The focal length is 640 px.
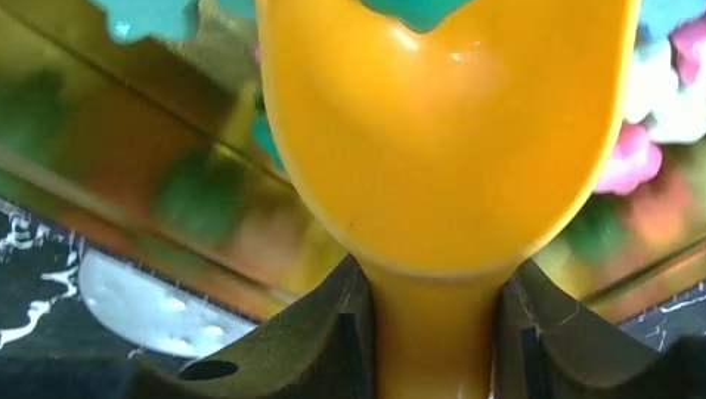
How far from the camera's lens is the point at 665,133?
16.4 centimetres

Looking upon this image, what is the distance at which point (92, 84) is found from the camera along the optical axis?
0.148 metres

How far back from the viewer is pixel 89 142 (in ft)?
0.453

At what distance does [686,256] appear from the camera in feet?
0.530

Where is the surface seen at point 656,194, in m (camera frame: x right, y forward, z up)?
(0.088, 0.176, 0.001)

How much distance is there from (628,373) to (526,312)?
1.21 inches

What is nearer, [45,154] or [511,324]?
[511,324]

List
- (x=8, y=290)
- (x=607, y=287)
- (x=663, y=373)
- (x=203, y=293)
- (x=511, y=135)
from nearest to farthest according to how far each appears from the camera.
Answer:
(x=663, y=373), (x=511, y=135), (x=203, y=293), (x=607, y=287), (x=8, y=290)

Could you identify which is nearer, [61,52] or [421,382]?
[421,382]

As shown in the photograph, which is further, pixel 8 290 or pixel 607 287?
pixel 8 290

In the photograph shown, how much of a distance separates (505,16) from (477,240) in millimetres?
43

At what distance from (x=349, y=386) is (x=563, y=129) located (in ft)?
0.188

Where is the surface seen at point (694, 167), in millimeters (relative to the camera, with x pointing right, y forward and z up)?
(97, 170, 9)

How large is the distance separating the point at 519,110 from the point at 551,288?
0.035 m

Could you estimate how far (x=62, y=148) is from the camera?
0.132 meters

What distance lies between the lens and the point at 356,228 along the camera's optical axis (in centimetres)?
11.4

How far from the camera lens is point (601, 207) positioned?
0.614 ft

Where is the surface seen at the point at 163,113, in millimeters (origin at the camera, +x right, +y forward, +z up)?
(-45, 160, 21)

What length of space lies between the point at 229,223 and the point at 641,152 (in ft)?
0.360

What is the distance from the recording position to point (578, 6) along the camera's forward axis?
105 millimetres

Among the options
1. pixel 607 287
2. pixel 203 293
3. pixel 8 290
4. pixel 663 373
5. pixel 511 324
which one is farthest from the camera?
pixel 8 290

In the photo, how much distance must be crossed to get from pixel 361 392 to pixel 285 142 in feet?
0.146

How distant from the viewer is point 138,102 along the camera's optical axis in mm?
156
